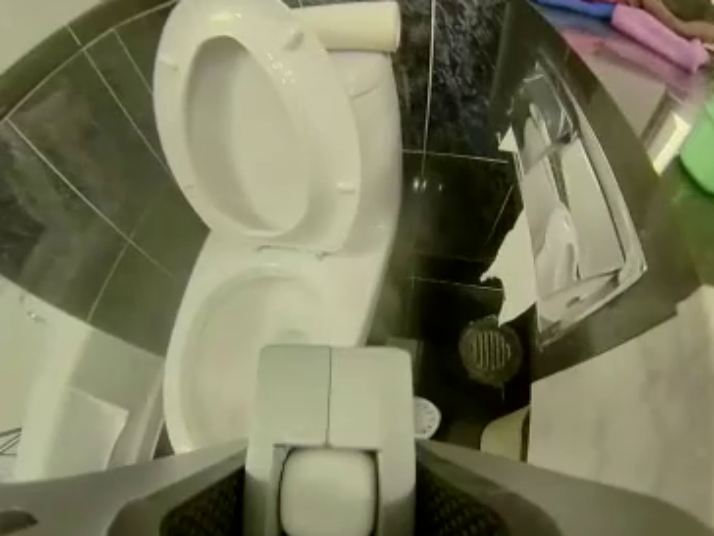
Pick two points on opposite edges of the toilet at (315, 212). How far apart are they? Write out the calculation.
Physical span ≈ 40.3 cm
Endpoints: (200, 216), (396, 210)
Span in pixels = √((396 - 200)² + (216 - 210)²) = 196 px
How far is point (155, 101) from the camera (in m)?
0.39
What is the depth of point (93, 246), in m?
0.56
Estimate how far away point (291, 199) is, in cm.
51.8
